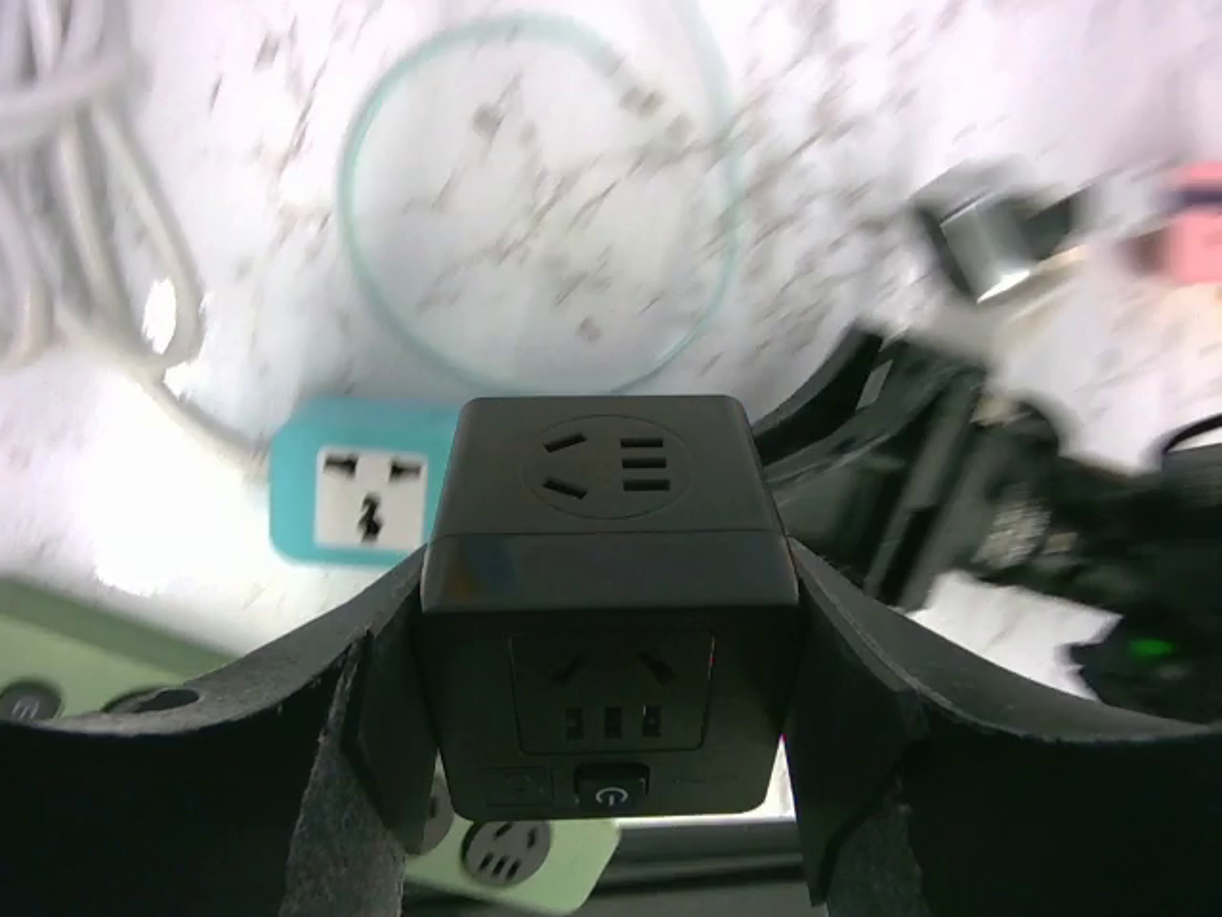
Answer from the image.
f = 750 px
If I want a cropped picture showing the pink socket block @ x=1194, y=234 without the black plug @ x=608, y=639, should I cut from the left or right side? Left.
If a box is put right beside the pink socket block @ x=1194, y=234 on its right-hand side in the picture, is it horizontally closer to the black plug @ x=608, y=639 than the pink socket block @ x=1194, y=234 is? No.
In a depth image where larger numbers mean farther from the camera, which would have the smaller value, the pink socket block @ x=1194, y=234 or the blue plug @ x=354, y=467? The blue plug.
